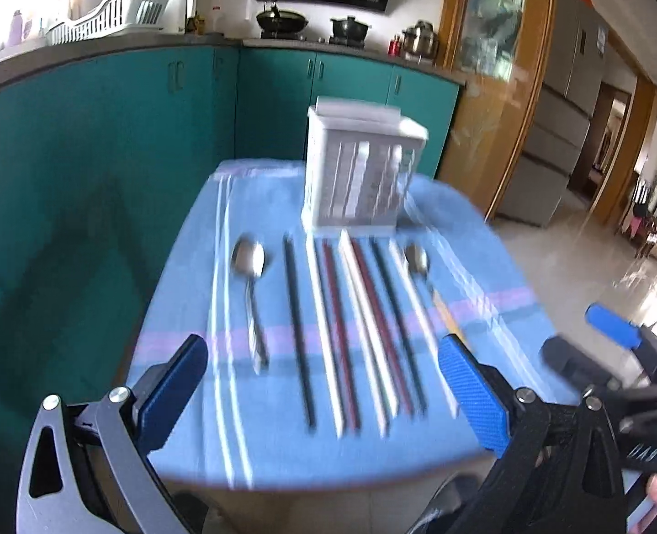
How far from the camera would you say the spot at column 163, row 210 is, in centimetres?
around 79.4 centimetres

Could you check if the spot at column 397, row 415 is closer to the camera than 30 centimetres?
yes

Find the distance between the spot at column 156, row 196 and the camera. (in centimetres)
around 72.9 centimetres

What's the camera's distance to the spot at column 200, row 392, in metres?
around 0.196 metres

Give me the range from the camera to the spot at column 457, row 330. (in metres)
around 0.286 metres

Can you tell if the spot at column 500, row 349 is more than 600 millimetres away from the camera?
no

